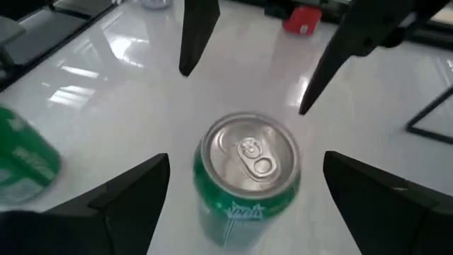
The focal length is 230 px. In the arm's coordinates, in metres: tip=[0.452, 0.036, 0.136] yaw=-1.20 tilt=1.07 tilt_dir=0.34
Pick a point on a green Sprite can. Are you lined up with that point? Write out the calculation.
Green Sprite can: at (248, 156)
Where the gripper would land if it went straight down: (244, 178)
Offset right in the image ≈ 0.002 m
Offset up in the image ≈ 0.012 m
Image right, in the arm's axes = (cos(yaw), sin(yaw)) = (cos(-1.20), sin(-1.20)) = (0.362, -0.932)
Image up, in the arm's axes = (-sin(yaw), cos(yaw)) = (0.932, 0.362)
Move = offset right × image right + offset up × image up = 0.002 × (0.362, -0.932) + 0.012 × (0.932, 0.362) = (0.012, 0.002) m
New position = tip + move = (0.452, 0.036) + (0.012, 0.002) = (0.464, 0.038) m
Length of the move = √(0.012² + 0.002²) = 0.012 m
Lined up (within 0.02 m)? 0.012 < 0.02, so yes
